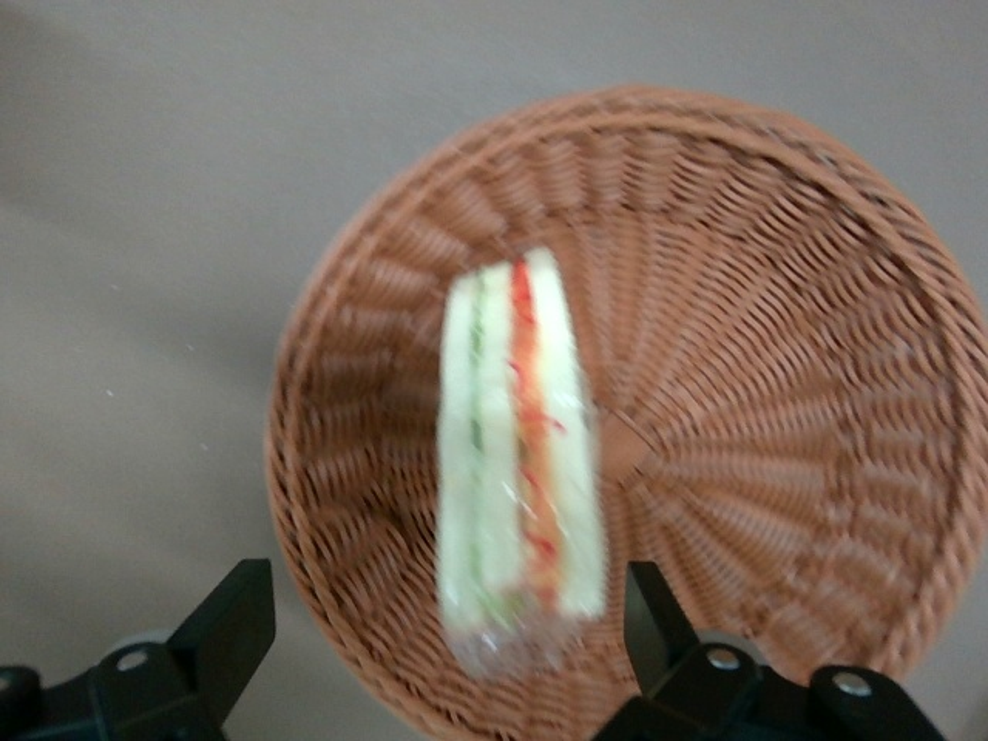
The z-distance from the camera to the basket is 26.8 centimetres.
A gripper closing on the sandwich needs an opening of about 5.3 centimetres.
